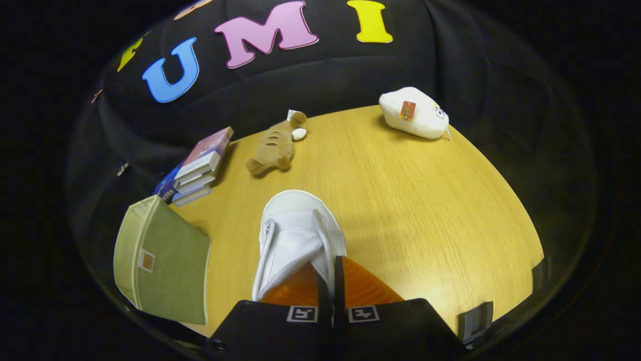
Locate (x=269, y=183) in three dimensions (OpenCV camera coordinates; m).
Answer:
(-0.122, 0.008, 0.423)

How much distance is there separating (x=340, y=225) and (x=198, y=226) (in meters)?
0.375

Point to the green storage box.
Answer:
(162, 260)

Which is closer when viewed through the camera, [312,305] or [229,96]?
[312,305]

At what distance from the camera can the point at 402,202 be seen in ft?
0.928

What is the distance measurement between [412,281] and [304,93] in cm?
72.1

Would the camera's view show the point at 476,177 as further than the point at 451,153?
No

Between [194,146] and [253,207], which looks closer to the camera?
[253,207]

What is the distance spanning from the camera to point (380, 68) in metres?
0.566

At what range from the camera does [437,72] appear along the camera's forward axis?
1.834 feet

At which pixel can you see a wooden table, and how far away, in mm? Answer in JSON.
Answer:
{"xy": [417, 202], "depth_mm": 274}

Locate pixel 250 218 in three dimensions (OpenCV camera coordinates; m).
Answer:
(-0.148, 0.089, 0.355)

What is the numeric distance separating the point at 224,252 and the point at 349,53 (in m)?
0.799

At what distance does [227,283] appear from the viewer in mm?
250

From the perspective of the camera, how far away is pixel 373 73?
0.581 metres

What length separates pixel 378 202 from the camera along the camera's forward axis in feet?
0.977

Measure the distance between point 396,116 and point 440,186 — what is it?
0.215 m

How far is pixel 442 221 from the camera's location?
0.766ft

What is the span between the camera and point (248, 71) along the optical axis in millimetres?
530
